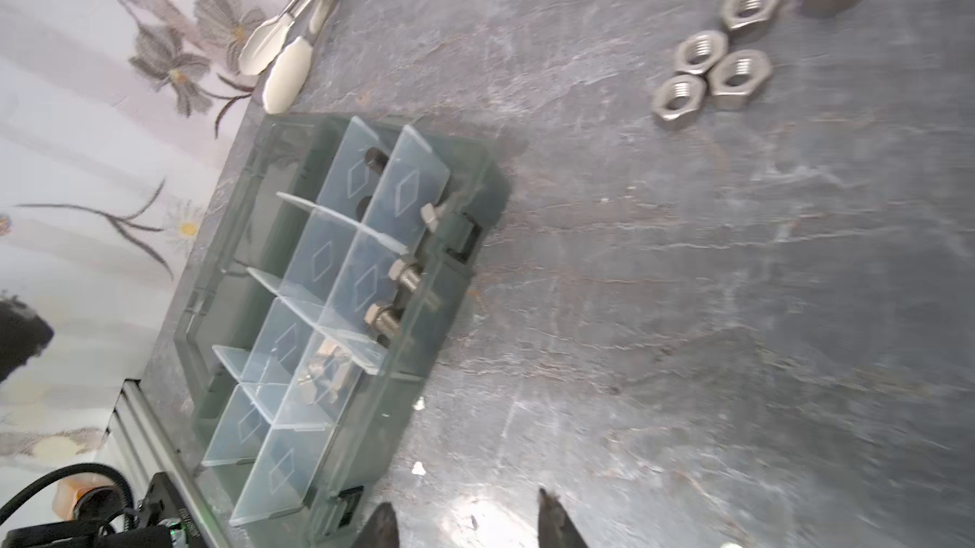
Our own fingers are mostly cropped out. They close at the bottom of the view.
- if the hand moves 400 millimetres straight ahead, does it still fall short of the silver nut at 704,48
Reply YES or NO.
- NO
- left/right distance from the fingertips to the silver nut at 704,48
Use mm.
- right by 136 millimetres
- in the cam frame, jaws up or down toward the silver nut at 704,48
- up
